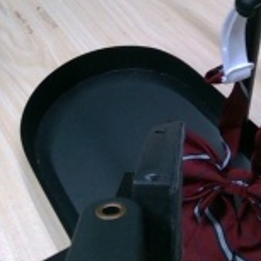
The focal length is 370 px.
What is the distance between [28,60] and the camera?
403 millimetres

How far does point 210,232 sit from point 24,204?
5.65 inches

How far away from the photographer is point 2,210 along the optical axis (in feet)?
0.977

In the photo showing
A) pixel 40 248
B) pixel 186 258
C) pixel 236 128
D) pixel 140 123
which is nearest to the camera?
pixel 236 128

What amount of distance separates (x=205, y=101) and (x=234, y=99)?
119 millimetres

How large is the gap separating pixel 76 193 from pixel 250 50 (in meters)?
0.169

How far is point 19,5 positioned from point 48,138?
0.218m

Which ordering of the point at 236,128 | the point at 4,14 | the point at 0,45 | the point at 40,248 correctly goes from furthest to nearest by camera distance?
the point at 4,14, the point at 0,45, the point at 40,248, the point at 236,128

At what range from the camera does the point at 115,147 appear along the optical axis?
0.315m

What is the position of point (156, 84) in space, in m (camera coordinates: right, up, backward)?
(0.025, 0.044, -0.351)

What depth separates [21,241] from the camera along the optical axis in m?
0.280

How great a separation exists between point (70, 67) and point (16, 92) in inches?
2.55

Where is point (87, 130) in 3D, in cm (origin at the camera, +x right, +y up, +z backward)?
(-3.5, 0.0, -33.0)

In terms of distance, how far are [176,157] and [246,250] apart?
0.184m

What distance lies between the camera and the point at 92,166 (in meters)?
0.306

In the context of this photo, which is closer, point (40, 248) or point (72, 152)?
point (40, 248)

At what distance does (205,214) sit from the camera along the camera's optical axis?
250mm

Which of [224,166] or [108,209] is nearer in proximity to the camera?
[108,209]

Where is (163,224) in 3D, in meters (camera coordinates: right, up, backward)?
(0.007, -0.019, -0.074)

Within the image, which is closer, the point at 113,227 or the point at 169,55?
the point at 113,227

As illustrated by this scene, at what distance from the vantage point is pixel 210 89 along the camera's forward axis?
12.03 inches

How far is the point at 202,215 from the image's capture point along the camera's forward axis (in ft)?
0.826

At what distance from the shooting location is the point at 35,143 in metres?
0.325
